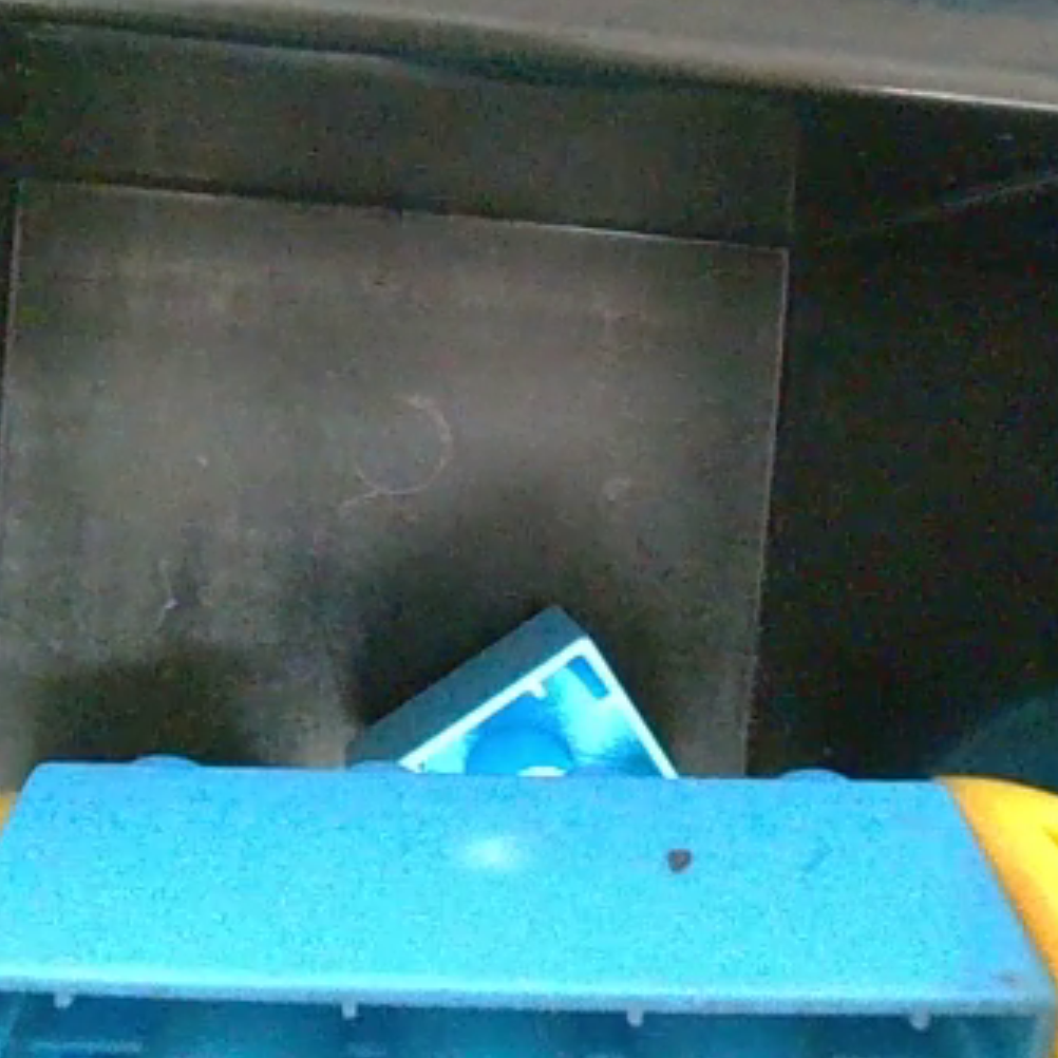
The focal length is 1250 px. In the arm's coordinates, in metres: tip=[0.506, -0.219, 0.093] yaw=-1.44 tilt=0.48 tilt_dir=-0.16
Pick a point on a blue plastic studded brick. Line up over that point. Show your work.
Blue plastic studded brick: pixel (194, 961)
Going straight down, the gripper lands at: (488, 854)
Error right in the picture ≈ -0.020 m
Error up in the picture ≈ 0.005 m, after correcting for the viewing angle (in raw pixels, the point is below the landing spot)
Picture right, in the arm's axes = (cos(yaw), sin(yaw)) = (cos(-1.44), sin(-1.44)) = (0.130, -0.991)
Picture up, in the arm's axes = (-sin(yaw), cos(yaw)) = (0.991, 0.130)
Move = error right × picture right + error up × picture up = -0.020 × (0.130, -0.991) + 0.005 × (0.991, 0.130) = (0.002, 0.020) m
Target = tip + move = (0.506, -0.219) + (0.002, 0.020) = (0.508, -0.199) m
Distance to move = √(0.002² + 0.020²) = 0.02010 m
Already lined up (within 0.02 m)? 0.02010 ≥ 0.02, so no
